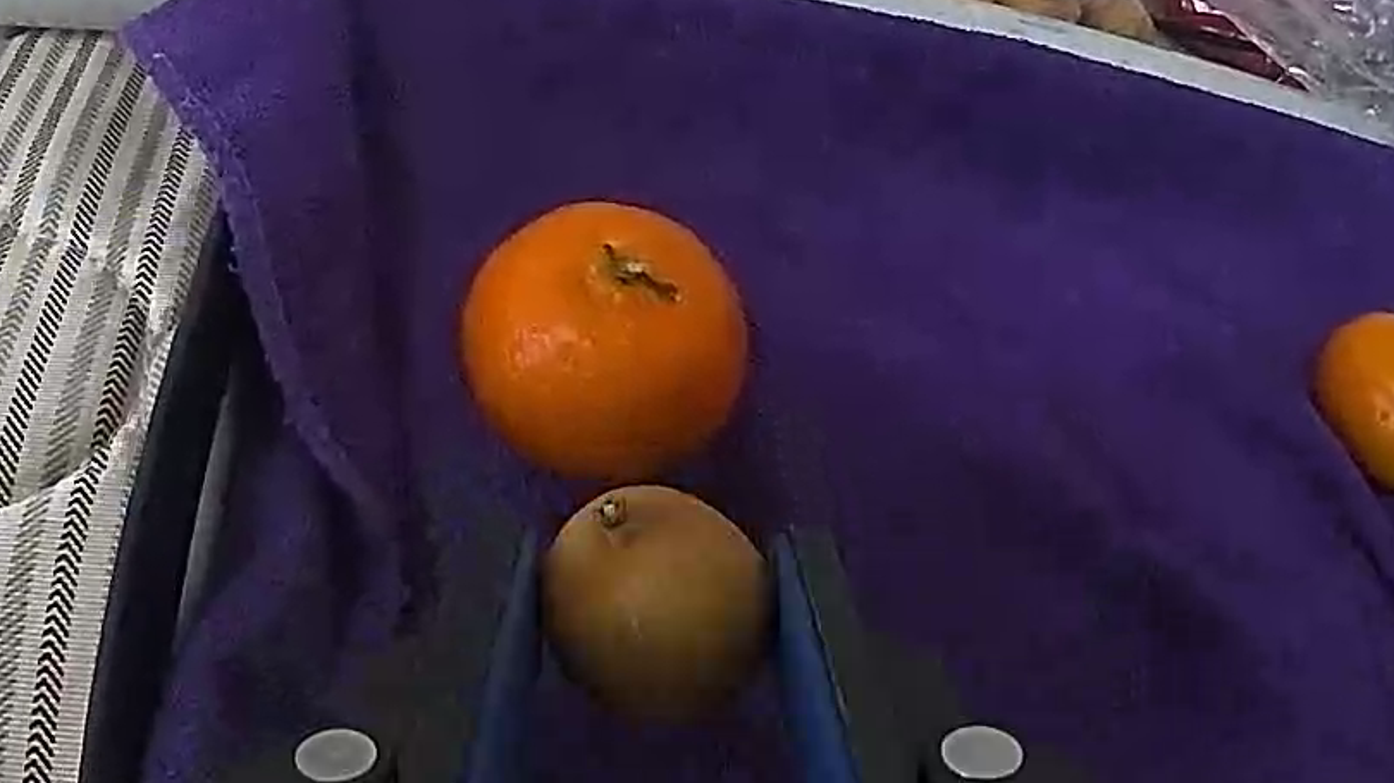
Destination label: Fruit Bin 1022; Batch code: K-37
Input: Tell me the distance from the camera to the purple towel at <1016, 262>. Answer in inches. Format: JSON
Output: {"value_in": 8.8}
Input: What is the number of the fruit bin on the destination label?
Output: The fruit bin number is 1022.
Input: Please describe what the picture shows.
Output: The picture shows a gripper with blue-lined jaws around a brownish round fruit on a purple cloth, with an orange fruit just beyond it, another at the right edge, and a striped patterned fabric on the left.
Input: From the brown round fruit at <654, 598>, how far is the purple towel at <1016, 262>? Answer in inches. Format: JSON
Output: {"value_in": 5.8}
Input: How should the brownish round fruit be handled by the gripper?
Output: It should be held with gentle, even pressure from both sides so that it is not bruised.
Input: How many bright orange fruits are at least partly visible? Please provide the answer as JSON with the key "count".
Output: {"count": 2}
